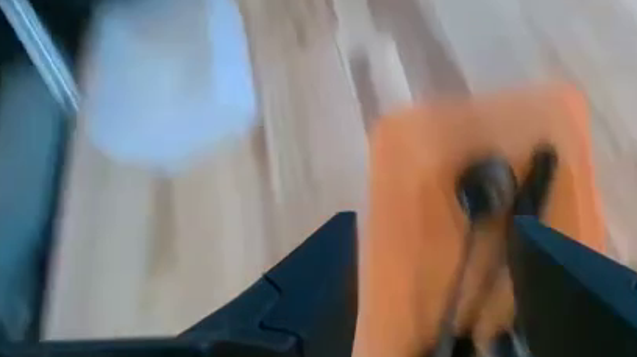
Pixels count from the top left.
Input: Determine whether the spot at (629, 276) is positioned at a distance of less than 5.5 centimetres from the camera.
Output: no
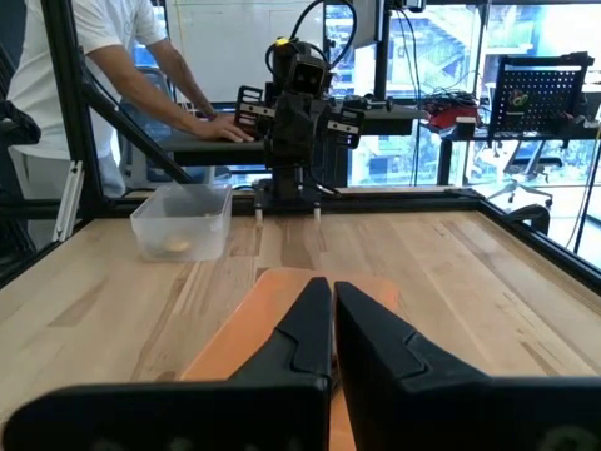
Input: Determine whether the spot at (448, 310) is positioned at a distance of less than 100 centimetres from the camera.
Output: yes
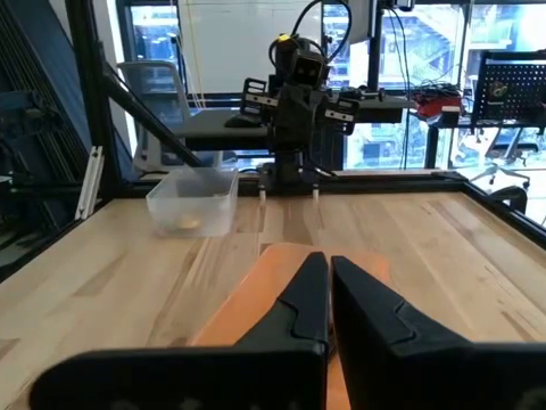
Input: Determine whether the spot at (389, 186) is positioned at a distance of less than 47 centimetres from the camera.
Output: no
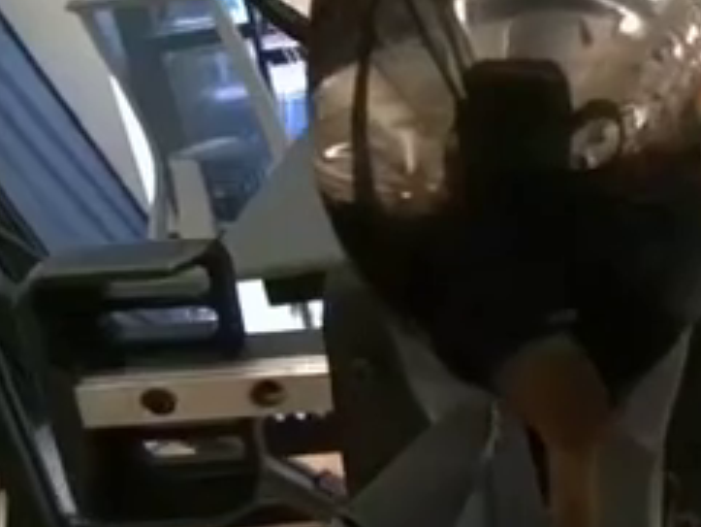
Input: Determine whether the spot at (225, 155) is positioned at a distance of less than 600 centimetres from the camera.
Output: yes
